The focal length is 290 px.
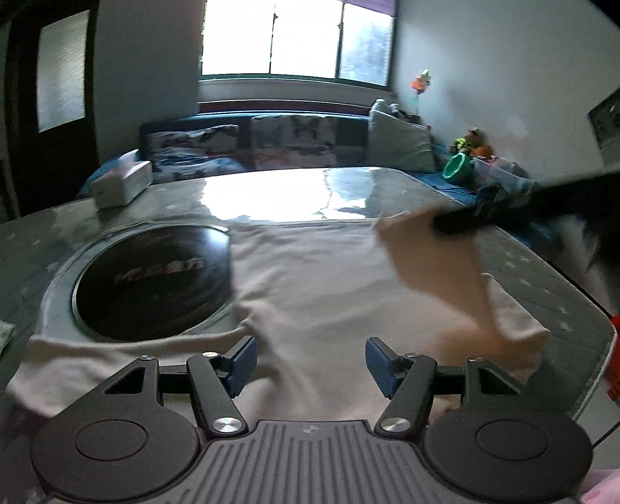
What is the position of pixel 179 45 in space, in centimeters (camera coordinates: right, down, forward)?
(-88.0, -151.2, 131.8)

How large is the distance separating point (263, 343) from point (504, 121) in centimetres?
235.6

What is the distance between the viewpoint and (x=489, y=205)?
0.13 metres

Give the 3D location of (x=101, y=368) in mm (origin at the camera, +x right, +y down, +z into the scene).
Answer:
(-169, 77, 177)

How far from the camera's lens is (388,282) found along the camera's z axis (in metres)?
0.30

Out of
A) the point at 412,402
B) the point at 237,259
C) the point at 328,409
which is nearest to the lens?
the point at 412,402

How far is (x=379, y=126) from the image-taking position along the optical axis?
6.496 ft

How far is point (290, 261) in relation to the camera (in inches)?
12.65

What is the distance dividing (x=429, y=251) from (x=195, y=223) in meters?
0.34

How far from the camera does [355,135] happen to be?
2.00 meters

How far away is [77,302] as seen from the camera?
24.3 cm

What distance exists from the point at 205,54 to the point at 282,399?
2866 mm

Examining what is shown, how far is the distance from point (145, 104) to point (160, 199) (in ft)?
5.36

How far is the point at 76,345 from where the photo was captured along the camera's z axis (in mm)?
186

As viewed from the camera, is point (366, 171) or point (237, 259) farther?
point (366, 171)

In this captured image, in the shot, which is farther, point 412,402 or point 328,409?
point 328,409

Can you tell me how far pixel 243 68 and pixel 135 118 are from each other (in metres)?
1.22

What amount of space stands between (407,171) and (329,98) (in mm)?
1169

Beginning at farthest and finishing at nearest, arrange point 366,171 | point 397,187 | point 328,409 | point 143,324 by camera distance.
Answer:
1. point 366,171
2. point 397,187
3. point 143,324
4. point 328,409

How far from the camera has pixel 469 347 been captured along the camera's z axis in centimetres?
22.6

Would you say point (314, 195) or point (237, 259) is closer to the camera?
point (237, 259)

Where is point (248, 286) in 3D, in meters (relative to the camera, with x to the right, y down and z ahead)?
(-0.061, 0.013, 0.275)

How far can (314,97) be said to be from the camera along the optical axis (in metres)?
2.39
